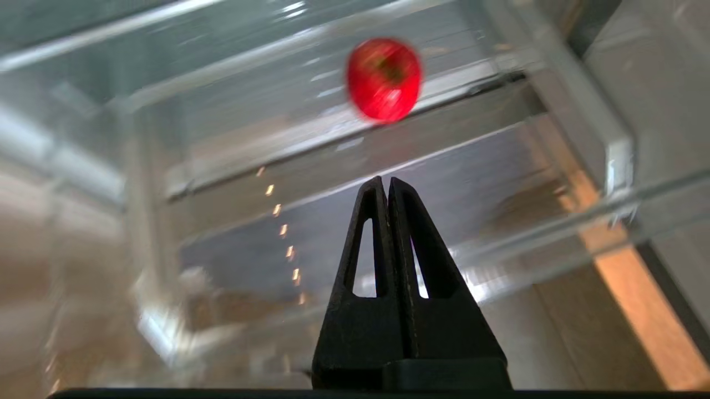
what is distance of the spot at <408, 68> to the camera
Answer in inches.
approximately 12.8 in
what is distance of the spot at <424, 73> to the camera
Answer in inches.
approximately 16.7 in
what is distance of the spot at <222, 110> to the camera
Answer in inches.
approximately 16.4 in
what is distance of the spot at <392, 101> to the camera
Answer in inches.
approximately 13.2 in
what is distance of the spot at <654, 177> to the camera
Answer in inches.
approximately 12.1 in
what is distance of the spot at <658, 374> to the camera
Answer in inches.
approximately 39.1 in
